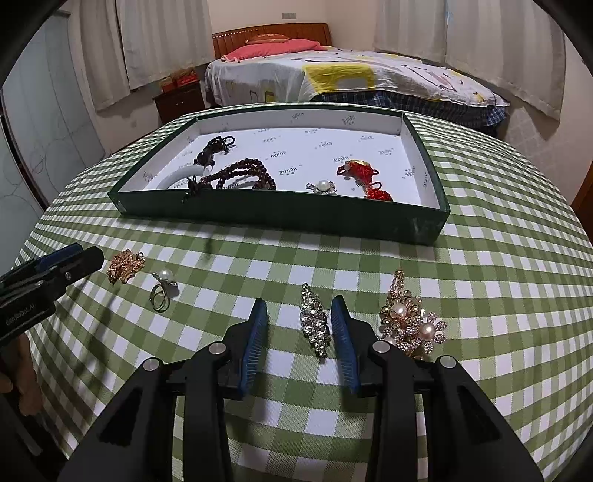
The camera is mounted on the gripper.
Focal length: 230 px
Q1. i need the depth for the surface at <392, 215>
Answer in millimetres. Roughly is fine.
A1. Approximately 136mm.

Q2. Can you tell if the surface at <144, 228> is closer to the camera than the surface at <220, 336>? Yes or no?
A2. No.

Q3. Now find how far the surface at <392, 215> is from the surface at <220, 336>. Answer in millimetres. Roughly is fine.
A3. Approximately 129mm.

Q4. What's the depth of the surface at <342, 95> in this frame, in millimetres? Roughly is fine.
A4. Approximately 494mm.

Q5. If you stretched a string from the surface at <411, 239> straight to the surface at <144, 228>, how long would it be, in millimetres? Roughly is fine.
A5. Approximately 239mm.

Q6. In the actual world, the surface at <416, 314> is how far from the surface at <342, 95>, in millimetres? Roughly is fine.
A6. Approximately 588mm.

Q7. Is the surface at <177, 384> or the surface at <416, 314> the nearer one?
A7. The surface at <177, 384>.

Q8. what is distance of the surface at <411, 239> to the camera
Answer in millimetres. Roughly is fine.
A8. Approximately 149mm.

